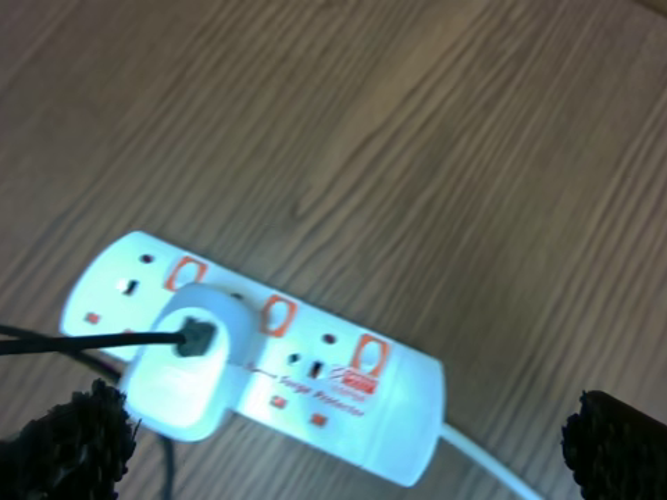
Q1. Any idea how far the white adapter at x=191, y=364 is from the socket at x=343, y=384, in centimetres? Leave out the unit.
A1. 7.6

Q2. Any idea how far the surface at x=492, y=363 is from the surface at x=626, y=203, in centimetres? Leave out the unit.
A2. 13.4

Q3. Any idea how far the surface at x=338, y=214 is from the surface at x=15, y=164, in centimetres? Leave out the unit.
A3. 20.4

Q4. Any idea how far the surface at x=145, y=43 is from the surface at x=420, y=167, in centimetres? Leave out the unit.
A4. 20.2

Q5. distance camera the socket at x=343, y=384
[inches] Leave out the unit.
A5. 9.1

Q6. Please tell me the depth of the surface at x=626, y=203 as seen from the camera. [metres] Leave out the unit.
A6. 0.274

